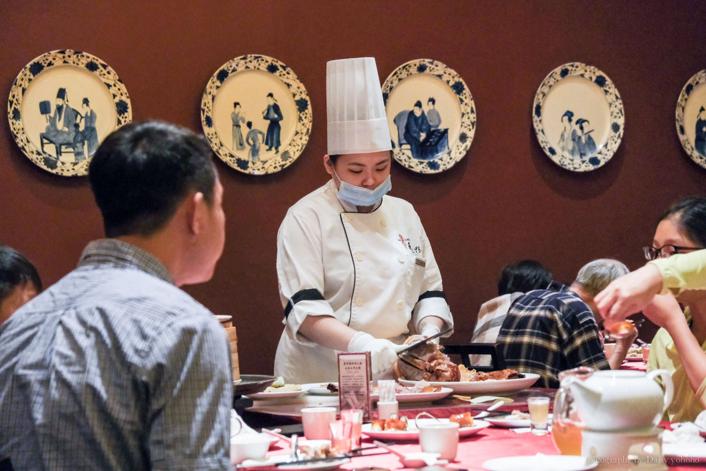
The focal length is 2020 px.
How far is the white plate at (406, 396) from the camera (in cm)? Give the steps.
Edge pixels: (370, 398), (451, 393)
Real size ≈ 21.4 cm
Size in the image = √((451 − 370)² + (398 − 393)²) = 81 px
Distance = focal length × real size ÷ size in the image = 2020 × 21.4 ÷ 81 = 533.7 cm
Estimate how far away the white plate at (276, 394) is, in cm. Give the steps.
Edge pixels: (247, 396), (305, 393)
Real size ≈ 15.7 cm
Size in the image = √((305 − 247)² + (396 − 393)²) = 58 px
Distance = focal length × real size ÷ size in the image = 2020 × 15.7 ÷ 58 = 546.8 cm
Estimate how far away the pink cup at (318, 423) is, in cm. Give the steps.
Edge pixels: (301, 416), (336, 416)
Real size ≈ 8.8 cm
Size in the image = 336 − 301 = 35 px
Distance = focal length × real size ÷ size in the image = 2020 × 8.8 ÷ 35 = 507.9 cm
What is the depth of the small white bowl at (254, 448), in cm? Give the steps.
Edge pixels: (230, 447), (273, 438)
Real size ≈ 10.7 cm
Size in the image = √((273 − 230)² + (447 − 438)²) = 44 px
Distance = focal length × real size ÷ size in the image = 2020 × 10.7 ÷ 44 = 491.2 cm
